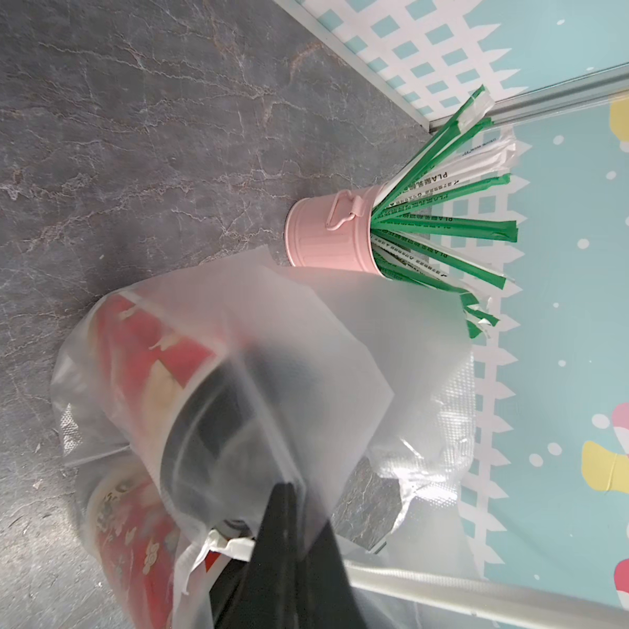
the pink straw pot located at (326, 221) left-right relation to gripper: Right.
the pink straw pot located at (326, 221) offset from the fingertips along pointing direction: 30 cm.
